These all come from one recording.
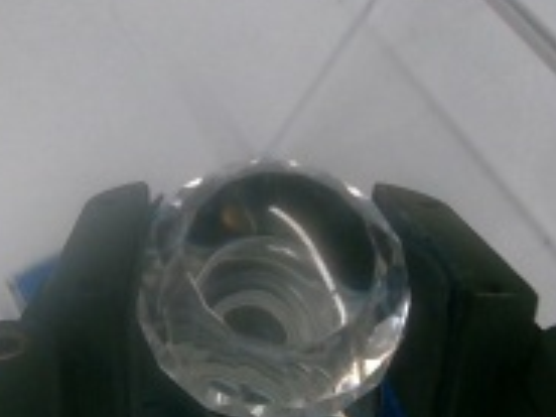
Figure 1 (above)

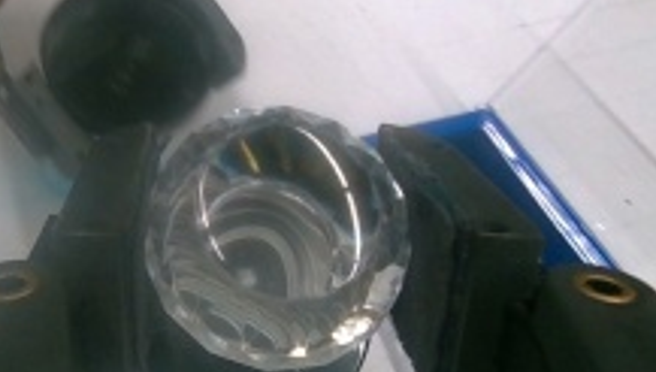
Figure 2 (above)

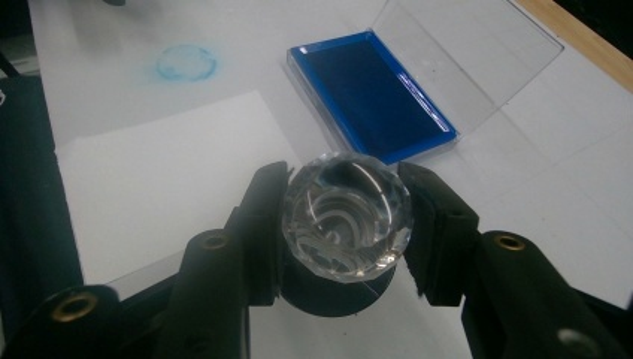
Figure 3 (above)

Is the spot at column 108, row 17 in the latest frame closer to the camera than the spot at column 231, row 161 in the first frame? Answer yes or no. No.
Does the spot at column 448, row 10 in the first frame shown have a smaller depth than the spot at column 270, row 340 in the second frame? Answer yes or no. No.
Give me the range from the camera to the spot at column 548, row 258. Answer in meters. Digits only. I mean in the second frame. 0.263
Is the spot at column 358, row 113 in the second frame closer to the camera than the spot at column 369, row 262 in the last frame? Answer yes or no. No.
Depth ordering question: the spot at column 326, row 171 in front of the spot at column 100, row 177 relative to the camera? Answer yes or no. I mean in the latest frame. Yes.
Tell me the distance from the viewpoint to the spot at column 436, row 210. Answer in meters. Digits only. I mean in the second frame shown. 0.085
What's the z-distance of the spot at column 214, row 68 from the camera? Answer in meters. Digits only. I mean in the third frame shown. 0.277
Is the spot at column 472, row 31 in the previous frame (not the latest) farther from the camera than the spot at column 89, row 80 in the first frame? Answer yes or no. Yes.
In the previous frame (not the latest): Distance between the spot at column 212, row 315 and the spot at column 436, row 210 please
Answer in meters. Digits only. 0.030
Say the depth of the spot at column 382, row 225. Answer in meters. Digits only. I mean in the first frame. 0.089
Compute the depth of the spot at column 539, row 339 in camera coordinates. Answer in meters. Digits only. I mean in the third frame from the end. 0.076
